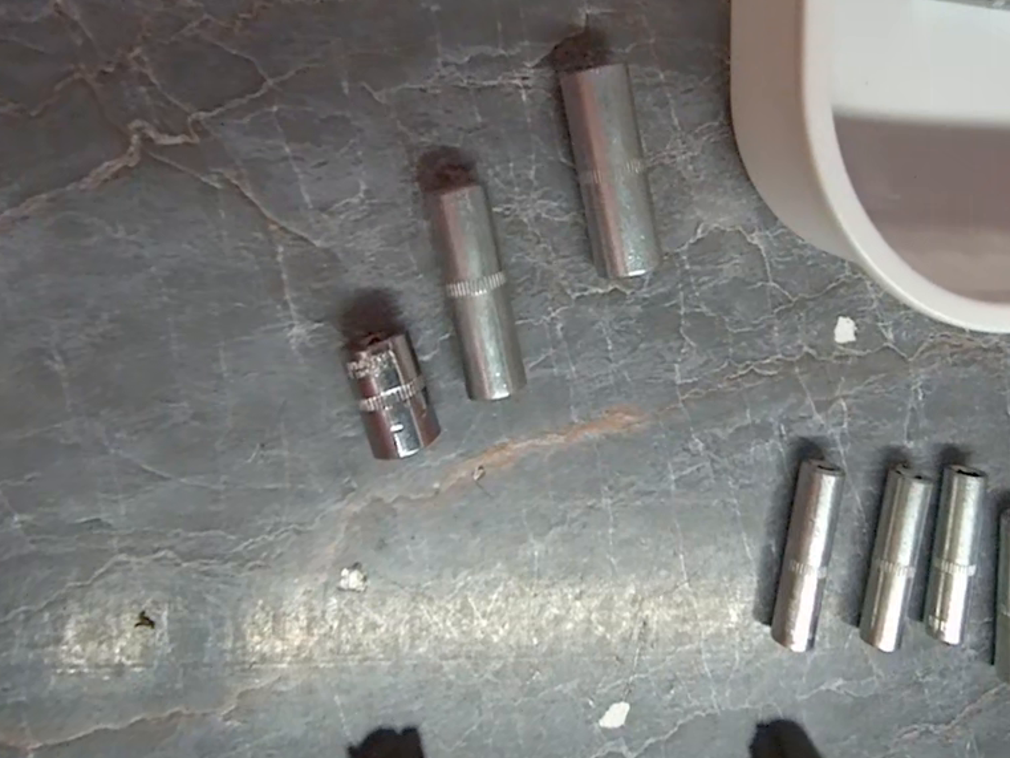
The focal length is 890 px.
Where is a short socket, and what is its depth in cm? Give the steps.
Pixel: (392, 392)
Edge pixels: (371, 333), (410, 455)
Span in the image = sqrt((410 - 371)^2 + (455 - 333)^2) = 128 px
Physical span: about 2.8 cm
Distance = focal length * physical span / span in the image = 890 * 2.8 / 128 = 19.5 cm
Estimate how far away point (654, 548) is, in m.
0.239
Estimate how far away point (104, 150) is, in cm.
19.7
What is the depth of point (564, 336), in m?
0.227
